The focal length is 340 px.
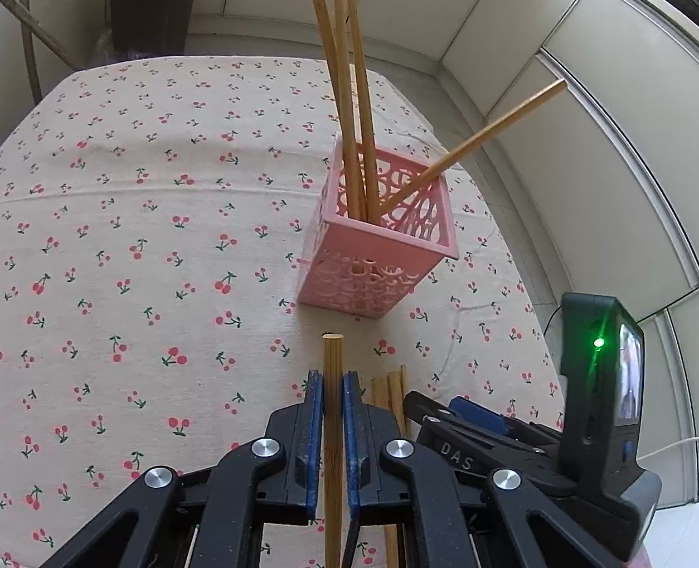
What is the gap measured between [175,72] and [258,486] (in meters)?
0.445

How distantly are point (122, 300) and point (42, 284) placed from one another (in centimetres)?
7.5

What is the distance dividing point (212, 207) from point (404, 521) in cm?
26.4

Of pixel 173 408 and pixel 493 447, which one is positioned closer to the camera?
pixel 493 447

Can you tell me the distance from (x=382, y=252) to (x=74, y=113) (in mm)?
372

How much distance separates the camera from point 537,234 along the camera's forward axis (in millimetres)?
836

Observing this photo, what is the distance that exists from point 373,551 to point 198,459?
13.4cm

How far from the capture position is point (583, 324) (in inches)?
4.77

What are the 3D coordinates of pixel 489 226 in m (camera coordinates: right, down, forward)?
(0.166, -0.070, 0.382)

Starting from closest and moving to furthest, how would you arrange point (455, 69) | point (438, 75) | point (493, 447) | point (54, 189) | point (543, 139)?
point (493, 447) < point (54, 189) < point (543, 139) < point (455, 69) < point (438, 75)

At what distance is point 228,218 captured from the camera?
26.4 cm

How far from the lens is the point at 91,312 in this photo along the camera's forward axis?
0.623 feet

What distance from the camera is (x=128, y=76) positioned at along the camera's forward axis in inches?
11.83

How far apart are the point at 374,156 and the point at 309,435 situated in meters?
0.172

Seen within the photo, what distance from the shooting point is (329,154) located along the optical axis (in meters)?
0.328

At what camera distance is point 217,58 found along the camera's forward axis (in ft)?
1.171

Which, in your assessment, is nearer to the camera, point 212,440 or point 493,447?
point 493,447

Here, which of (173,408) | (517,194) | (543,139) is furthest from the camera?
(517,194)

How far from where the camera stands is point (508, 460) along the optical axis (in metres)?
0.120

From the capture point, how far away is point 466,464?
0.131 metres

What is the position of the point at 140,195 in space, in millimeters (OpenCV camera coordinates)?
(-175, -76, 244)

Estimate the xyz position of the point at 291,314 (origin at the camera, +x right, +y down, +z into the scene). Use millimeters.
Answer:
(-42, 22, 246)

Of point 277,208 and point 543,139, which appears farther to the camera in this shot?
point 543,139
